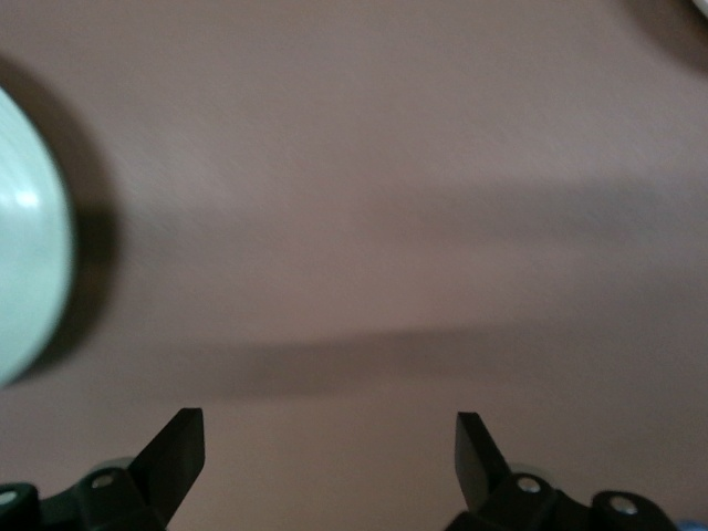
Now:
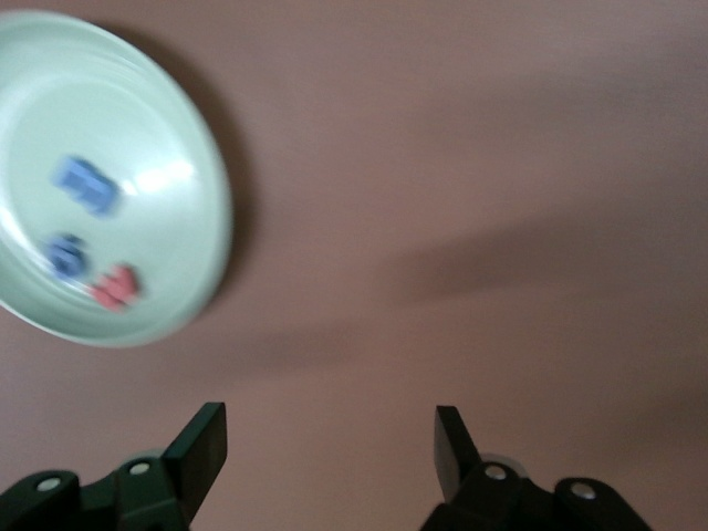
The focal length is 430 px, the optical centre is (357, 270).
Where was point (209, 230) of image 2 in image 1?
[45, 298]
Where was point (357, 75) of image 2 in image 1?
[246, 173]
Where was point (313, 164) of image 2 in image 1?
[183, 250]
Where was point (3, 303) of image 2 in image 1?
out of view
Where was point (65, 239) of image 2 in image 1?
out of view
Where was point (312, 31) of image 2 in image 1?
[208, 119]
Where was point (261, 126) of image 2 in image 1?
[134, 199]
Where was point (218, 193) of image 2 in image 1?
[61, 262]
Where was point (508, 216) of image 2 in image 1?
[376, 346]
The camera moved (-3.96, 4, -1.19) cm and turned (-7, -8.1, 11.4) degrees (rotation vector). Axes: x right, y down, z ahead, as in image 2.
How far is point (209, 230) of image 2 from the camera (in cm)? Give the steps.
Match in image 1: (45, 298)
Lens distortion: small
With the camera's turn undone = (45, 298) rotated by (7, 8.1, -11.4) degrees = (137, 295)
Parallax in x = 137 - 209 = -72 px
Pixels from centre = 137 - 357 = -220 px
Depth = (focal length * move right - pixels from centre * move ahead) / parallax = (430 * (-3.96) - (-220) * (-1.19)) / (-72) = (-1702.8 - 261.8) / (-72) = -1964.6 / (-72) = 27.3 cm
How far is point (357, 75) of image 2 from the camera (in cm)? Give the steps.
Match in image 1: (246, 173)
Lens distortion: small
With the camera's turn undone = (246, 173) rotated by (7, 8.1, -11.4) degrees = (284, 138)
Parallax in x = 284 - 357 = -73 px
Pixels from centre = 284 - 357 = -73 px
Depth = (focal length * move right - pixels from centre * move ahead) / parallax = (430 * (-3.96) - (-73) * (-1.19)) / (-73) = (-1702.8 - 86.87) / (-73) = -1789.67 / (-73) = 24.5 cm
